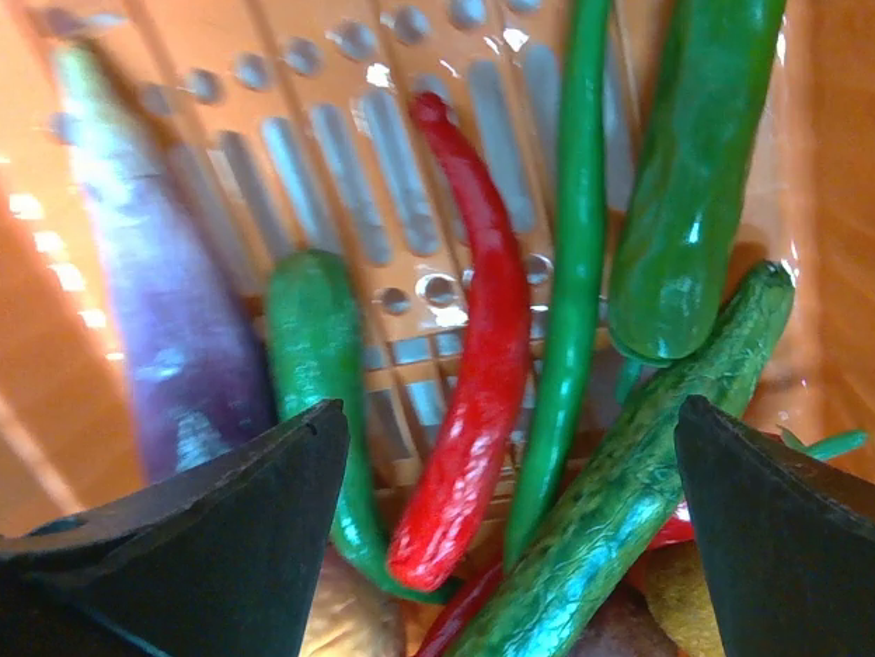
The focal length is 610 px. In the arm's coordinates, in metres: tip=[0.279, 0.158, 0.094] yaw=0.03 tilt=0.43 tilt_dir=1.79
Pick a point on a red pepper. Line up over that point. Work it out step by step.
Red pepper: at (455, 489)
Going straight down, the gripper lands at: (513, 332)
Offset right in the image ≈ -0.019 m
Offset up in the image ≈ -0.051 m
Image right, in the arm's axes = (cos(yaw), sin(yaw)) = (cos(0.03), sin(0.03)) = (1.000, 0.030)
Image up, in the arm's axes = (-sin(yaw), cos(yaw)) = (-0.030, 1.000)
Move = offset right * image right + offset up * image up = -0.019 * (1.000, 0.030) + (-0.051) * (-0.030, 1.000) = (-0.017, -0.052) m
New position = tip + move = (0.279, 0.158) + (-0.017, -0.052) = (0.262, 0.106) m
Distance to move = sqrt((-0.017)^2 + (-0.052)^2) = 0.055 m
Already lined up (within 0.02 m)? 0.055 >= 0.02, so no
